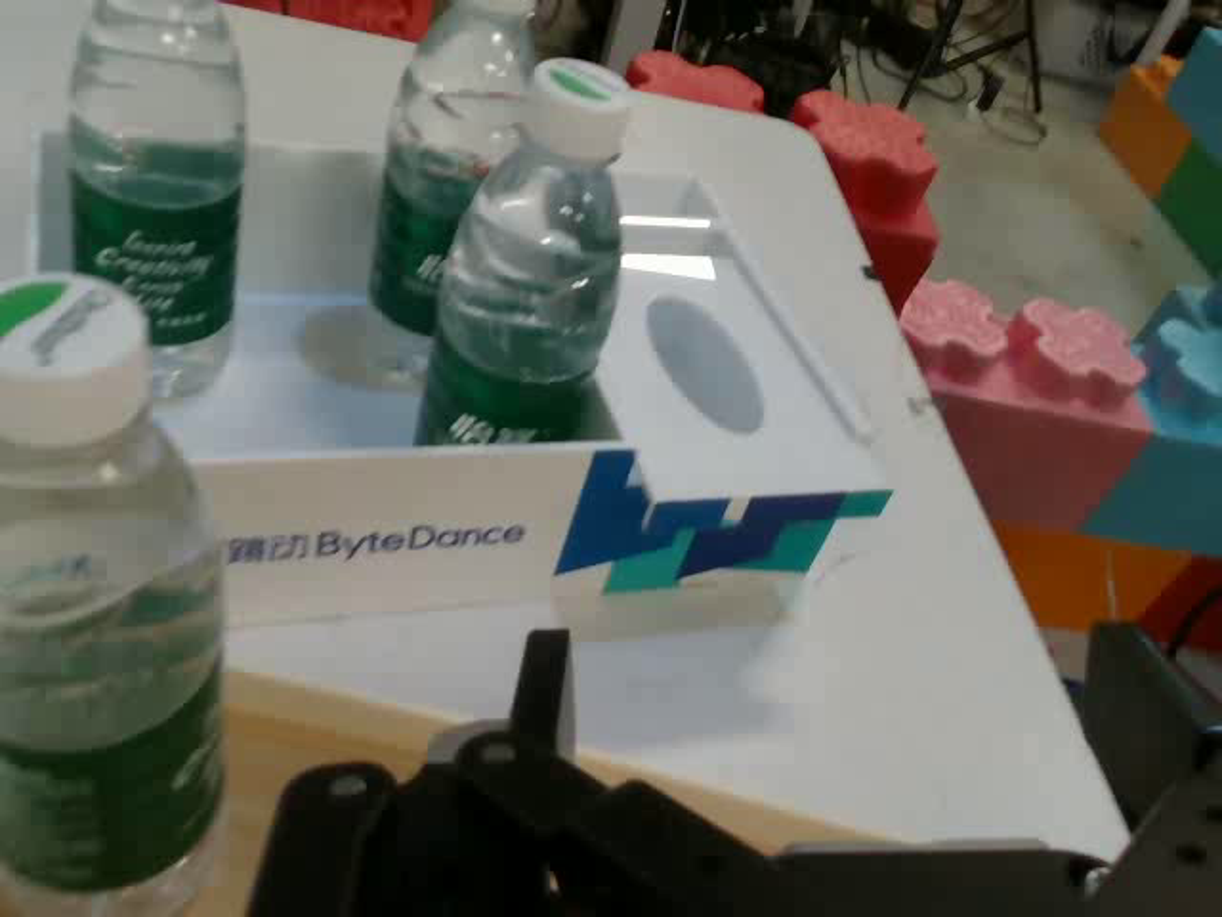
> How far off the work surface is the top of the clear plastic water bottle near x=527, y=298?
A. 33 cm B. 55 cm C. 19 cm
C. 19 cm
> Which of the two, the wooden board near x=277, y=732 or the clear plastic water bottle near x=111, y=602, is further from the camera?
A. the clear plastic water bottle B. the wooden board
B. the wooden board
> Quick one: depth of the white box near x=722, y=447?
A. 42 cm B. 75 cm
A. 42 cm
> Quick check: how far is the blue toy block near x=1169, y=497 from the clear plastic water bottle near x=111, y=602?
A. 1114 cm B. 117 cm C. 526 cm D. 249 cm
B. 117 cm
